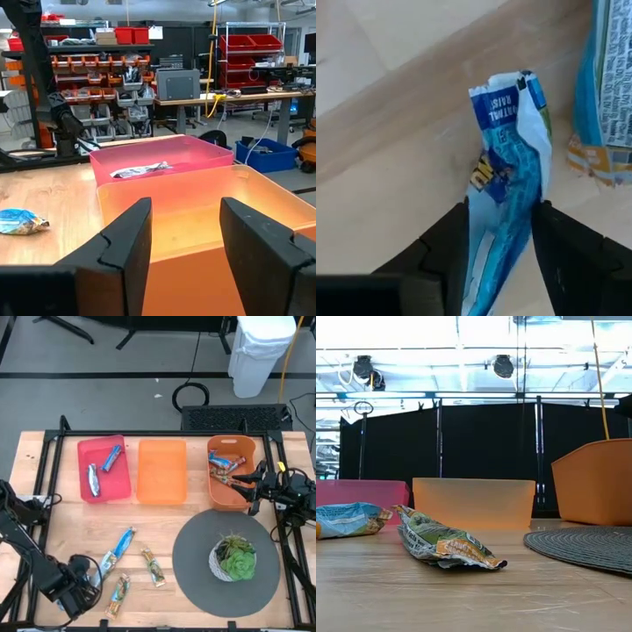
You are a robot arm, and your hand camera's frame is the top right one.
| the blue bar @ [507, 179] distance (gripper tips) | 1.5cm |
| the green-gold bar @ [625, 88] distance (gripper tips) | 6.2cm |
